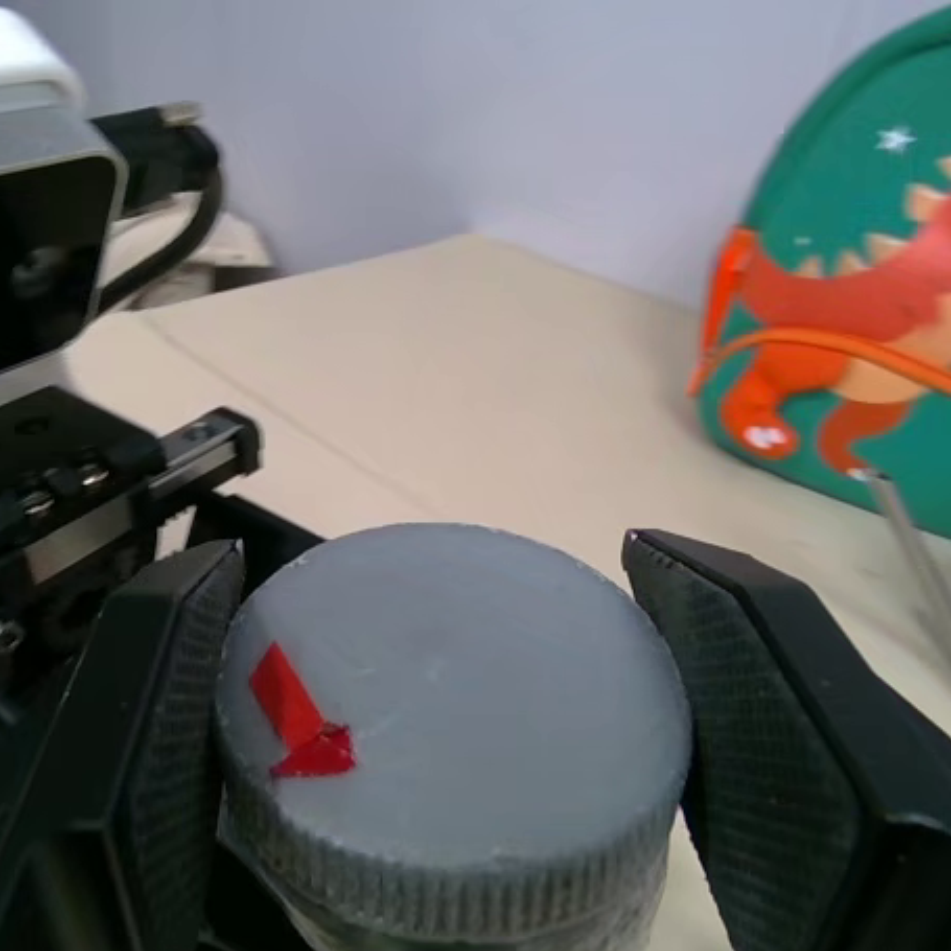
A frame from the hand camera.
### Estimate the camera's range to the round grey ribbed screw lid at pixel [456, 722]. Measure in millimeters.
~77 mm

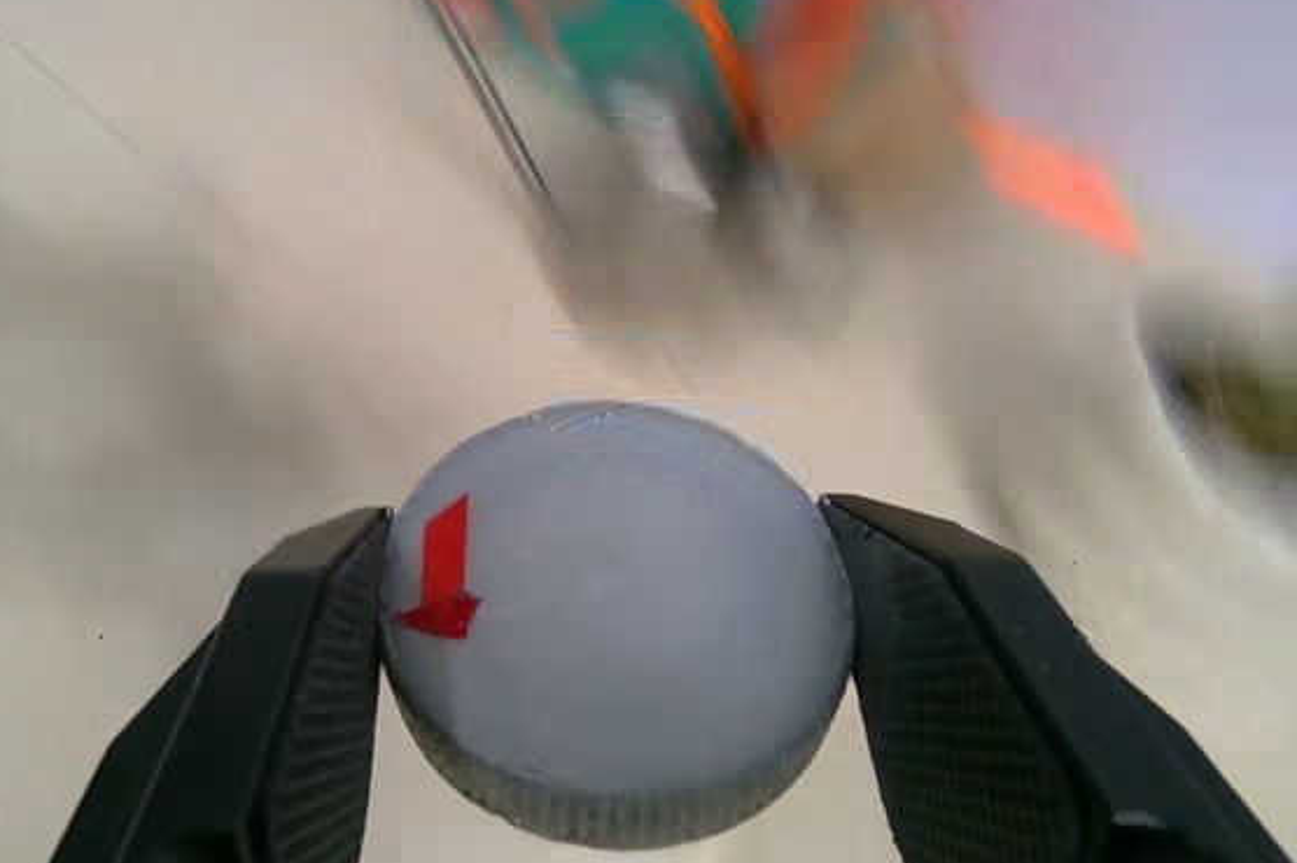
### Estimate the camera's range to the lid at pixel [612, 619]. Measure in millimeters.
~84 mm

